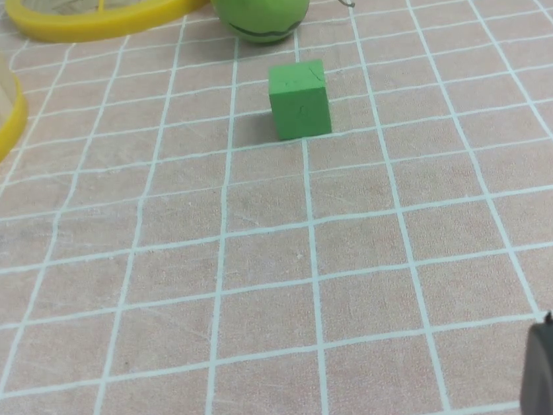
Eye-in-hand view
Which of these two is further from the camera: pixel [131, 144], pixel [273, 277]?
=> pixel [131, 144]
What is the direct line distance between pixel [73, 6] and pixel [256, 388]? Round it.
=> 43cm
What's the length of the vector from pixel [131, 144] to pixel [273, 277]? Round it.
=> 17cm
